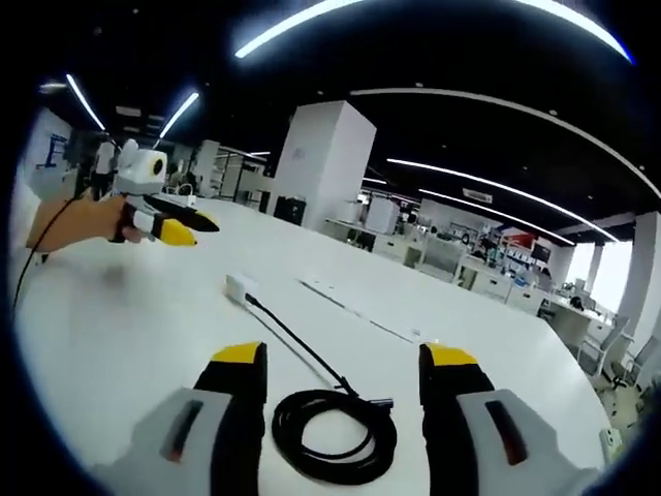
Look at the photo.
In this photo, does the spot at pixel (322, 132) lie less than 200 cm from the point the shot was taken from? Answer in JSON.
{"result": false}
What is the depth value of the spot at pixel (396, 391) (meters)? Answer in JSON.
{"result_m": 0.204}
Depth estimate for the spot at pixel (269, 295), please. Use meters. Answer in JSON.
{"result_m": 0.360}
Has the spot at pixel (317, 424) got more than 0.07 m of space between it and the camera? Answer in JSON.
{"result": true}
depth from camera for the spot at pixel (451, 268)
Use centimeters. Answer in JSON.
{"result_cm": 189.1}
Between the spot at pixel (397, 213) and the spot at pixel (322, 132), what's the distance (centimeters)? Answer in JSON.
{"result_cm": 162.7}
